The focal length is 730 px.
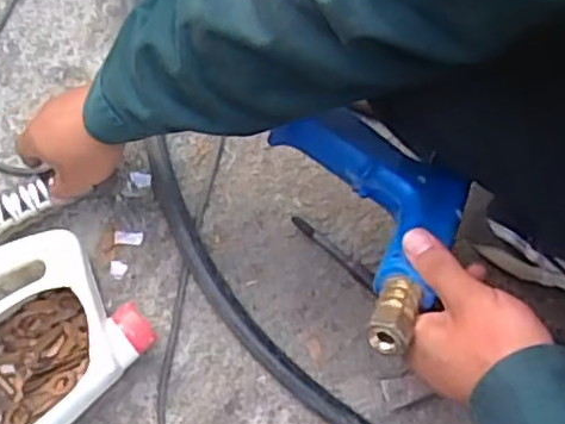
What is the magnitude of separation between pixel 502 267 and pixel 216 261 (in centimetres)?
26.8

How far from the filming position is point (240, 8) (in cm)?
39.8

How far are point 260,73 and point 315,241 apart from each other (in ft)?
1.01

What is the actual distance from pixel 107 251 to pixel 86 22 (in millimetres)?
250

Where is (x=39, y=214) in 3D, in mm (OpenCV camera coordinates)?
(-234, 3, 682)

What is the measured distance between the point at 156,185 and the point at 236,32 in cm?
33.2

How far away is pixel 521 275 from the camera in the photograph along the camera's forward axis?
0.71 metres

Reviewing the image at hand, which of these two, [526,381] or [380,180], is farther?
[380,180]

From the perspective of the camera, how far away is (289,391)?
2.261 ft

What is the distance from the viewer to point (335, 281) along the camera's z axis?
718 mm

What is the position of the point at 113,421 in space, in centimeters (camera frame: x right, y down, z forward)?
(-15.3, 18.6, 66.0)

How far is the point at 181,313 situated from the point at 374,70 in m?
0.36

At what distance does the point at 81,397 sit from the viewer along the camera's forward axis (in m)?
0.60

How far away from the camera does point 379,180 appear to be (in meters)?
0.54

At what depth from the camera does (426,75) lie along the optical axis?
41.2cm

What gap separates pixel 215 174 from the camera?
72.5cm

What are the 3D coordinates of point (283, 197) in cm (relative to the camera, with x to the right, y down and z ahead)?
(-0.2, -1.6, 73.1)

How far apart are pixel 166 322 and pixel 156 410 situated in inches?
3.09

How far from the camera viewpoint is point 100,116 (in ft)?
1.72
